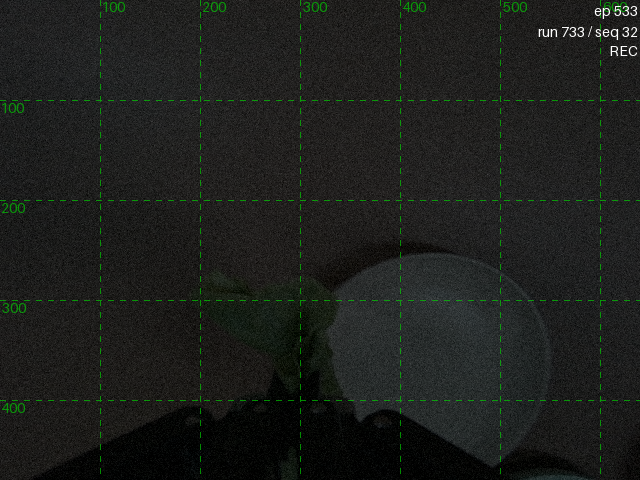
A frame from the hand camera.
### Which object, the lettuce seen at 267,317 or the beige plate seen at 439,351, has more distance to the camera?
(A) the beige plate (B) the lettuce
A

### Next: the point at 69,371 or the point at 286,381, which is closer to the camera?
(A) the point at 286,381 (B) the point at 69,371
A

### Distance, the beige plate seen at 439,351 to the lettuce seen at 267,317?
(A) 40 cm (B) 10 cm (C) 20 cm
C

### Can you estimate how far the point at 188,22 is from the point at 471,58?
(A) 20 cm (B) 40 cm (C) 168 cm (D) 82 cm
A

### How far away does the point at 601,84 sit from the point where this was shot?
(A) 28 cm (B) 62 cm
A

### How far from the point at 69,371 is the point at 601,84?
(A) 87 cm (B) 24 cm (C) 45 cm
C

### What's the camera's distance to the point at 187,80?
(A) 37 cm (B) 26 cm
B

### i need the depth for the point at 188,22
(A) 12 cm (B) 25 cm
B

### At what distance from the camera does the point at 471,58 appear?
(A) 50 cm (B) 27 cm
B

